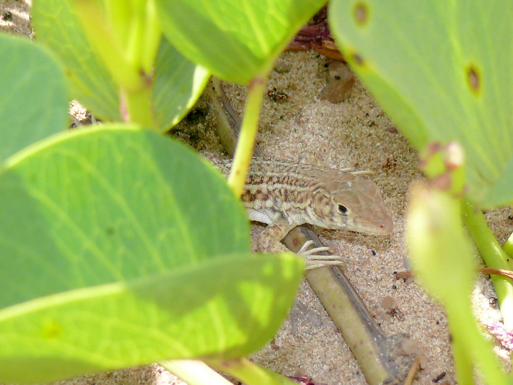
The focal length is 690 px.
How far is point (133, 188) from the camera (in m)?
0.115
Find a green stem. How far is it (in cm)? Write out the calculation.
Pixel: (247, 135)
Edges: (235, 194), (260, 75)
Span in pixels = √((260 - 235)² + (194 - 75)²) = 122 px
Actual span ≈ 2.3 cm
Depth = focal length · actual span / span in pixels = 690 · 2.3 / 122 = 13.0 cm
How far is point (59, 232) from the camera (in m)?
0.114
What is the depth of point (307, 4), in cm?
12.2
